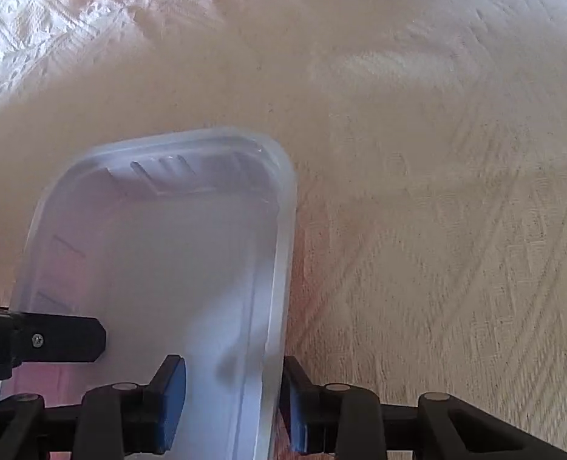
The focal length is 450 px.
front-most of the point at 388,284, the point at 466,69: the point at 388,284
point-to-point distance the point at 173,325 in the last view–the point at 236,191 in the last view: 5.7 cm
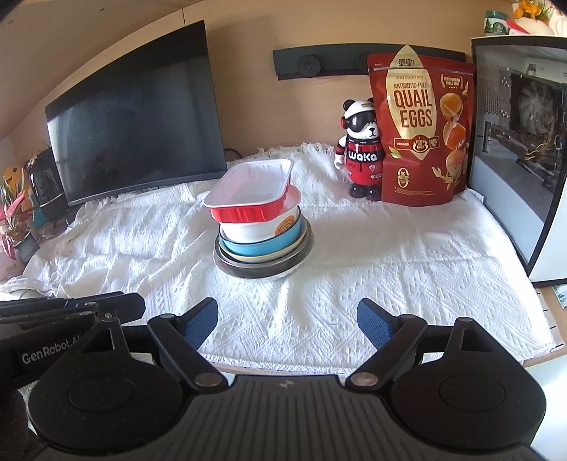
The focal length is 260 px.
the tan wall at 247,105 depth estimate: 65.9 cm
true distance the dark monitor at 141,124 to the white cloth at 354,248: 64.0 cm
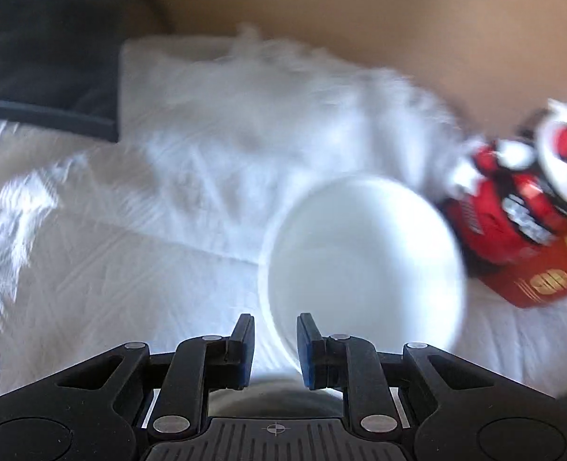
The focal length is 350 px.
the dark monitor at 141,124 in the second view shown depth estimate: 60.4 cm
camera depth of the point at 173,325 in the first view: 15.8 cm
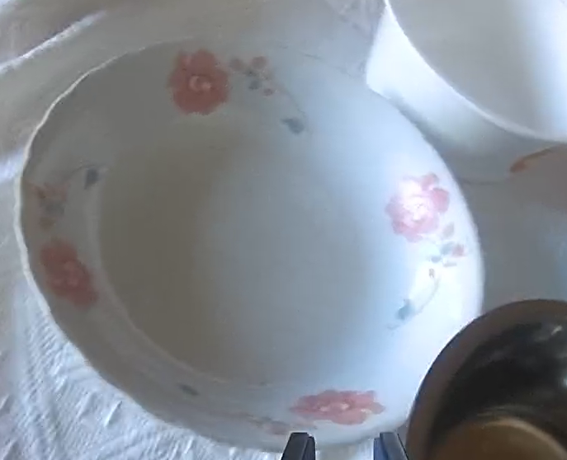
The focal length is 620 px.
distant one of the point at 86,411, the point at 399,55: the point at 399,55
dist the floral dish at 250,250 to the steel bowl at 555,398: 15.2 cm
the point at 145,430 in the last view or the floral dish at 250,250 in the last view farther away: the floral dish at 250,250 in the last view
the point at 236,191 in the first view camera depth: 17.5 cm
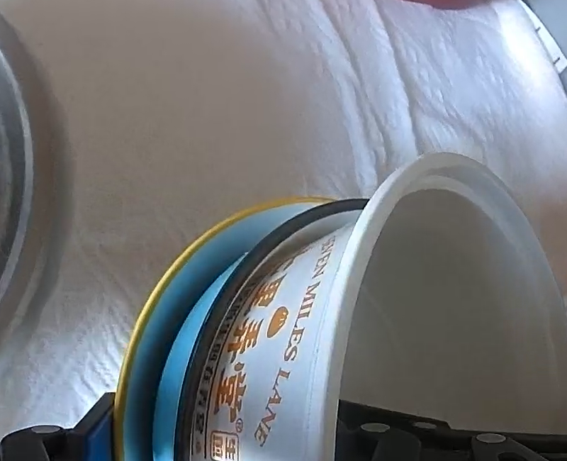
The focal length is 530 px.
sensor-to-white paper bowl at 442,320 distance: 18.8 cm
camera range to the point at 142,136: 22.8 cm
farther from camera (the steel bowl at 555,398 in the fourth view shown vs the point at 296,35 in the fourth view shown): the point at 296,35 in the fourth view shown
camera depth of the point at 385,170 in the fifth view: 30.3 cm
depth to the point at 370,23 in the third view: 25.0 cm
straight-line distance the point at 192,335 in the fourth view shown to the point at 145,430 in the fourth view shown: 4.2 cm
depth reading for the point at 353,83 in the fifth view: 31.0 cm
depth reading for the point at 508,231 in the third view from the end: 26.6 cm
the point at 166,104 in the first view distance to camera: 24.2 cm
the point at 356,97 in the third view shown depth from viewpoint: 27.3 cm
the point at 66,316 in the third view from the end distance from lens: 19.4 cm
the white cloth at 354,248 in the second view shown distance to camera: 49.3 cm
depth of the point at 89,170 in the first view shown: 16.5 cm
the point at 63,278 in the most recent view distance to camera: 19.2 cm
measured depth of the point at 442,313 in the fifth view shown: 18.7 cm
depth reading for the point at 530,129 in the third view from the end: 24.3 cm
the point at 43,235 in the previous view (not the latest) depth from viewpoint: 20.4 cm
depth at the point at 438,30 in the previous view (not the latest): 33.4 cm
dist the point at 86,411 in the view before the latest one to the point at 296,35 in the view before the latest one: 24.1 cm
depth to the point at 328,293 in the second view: 41.1 cm
